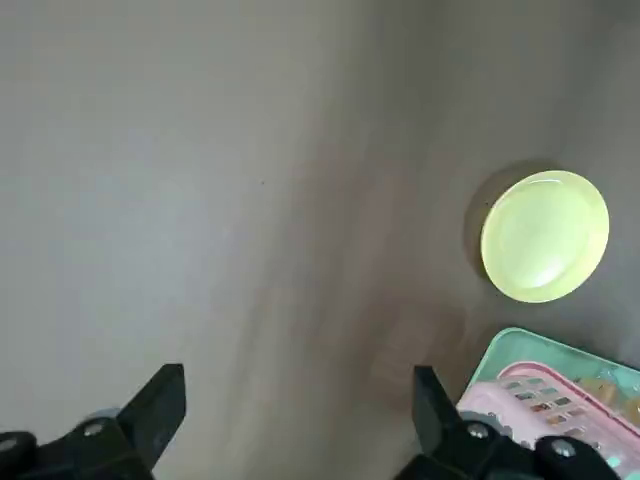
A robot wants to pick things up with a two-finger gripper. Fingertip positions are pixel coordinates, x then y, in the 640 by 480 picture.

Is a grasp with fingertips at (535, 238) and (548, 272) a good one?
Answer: No

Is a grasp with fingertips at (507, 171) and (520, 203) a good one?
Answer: Yes

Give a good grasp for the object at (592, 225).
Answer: [[546, 270], [558, 303]]

